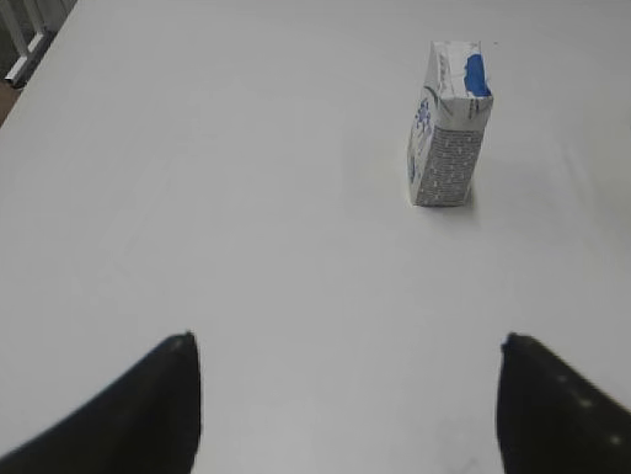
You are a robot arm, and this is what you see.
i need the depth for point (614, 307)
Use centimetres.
40.2
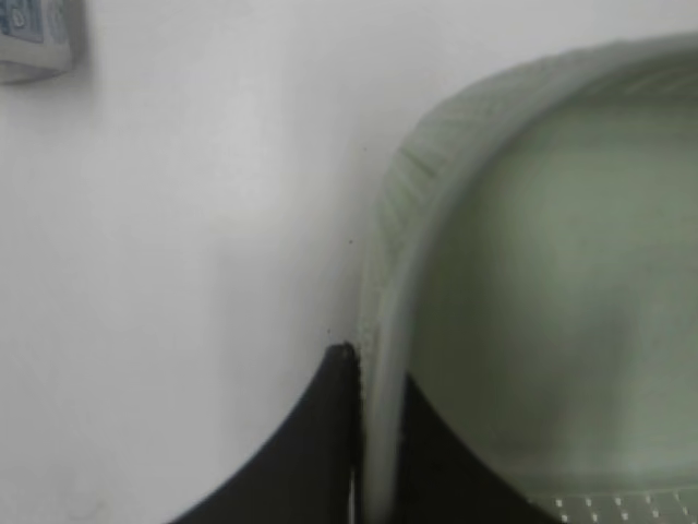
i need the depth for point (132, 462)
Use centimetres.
23.8
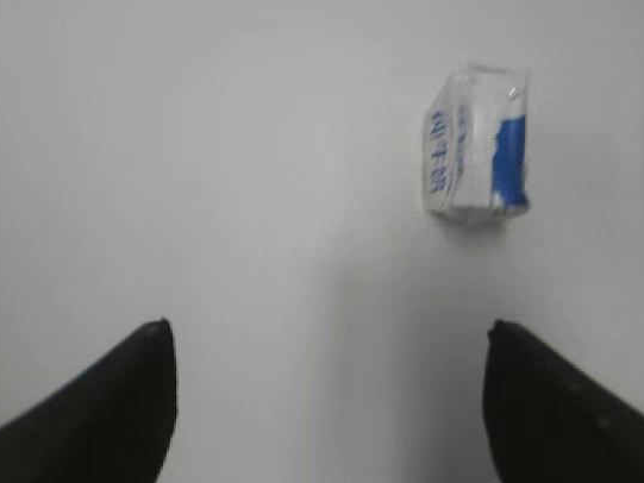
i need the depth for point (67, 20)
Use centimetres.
38.5
